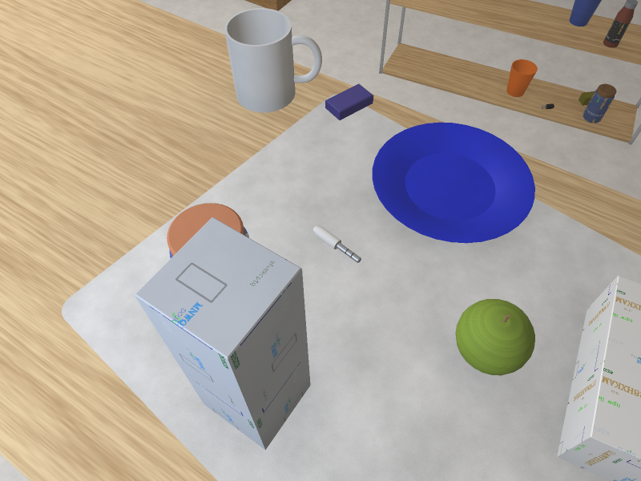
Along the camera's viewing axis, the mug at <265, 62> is 24 inches out.
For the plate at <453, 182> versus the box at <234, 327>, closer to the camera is the box.
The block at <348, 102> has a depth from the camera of 25 inches.
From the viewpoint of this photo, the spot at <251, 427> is 15 inches away.
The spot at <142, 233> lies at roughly 22 inches from the camera.
